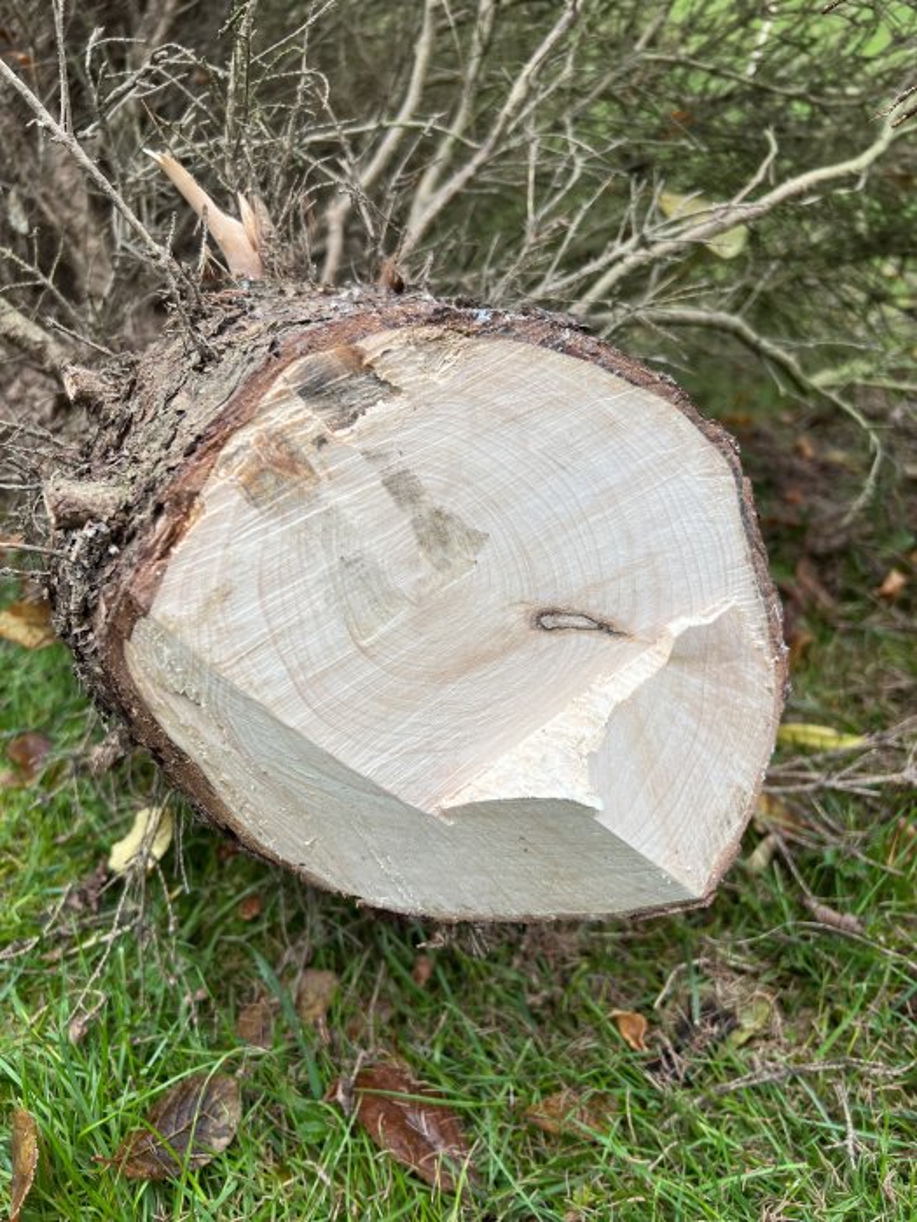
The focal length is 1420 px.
**Question:** For this image, is the camera closer to the spot at <687, 151> or not, when compared with the dry leaf on grass seen at <182, 1130>? Write 1 for yes and 0 for no.
**Answer:** 0

**Question:** Say whether the tree log seen at <427, 603> is located less than 1000 millimeters from the camera that shot this. Write 1 for yes and 0 for no.
**Answer:** 1

**Question:** Report the depth value at the bare branch seen at <718, 222>. (in millimetres)
**Answer:** 983 millimeters.

**Question:** If I'm looking through this camera, how far away is the spot at <524, 833>, in millimetres?
**Answer:** 754 millimeters.

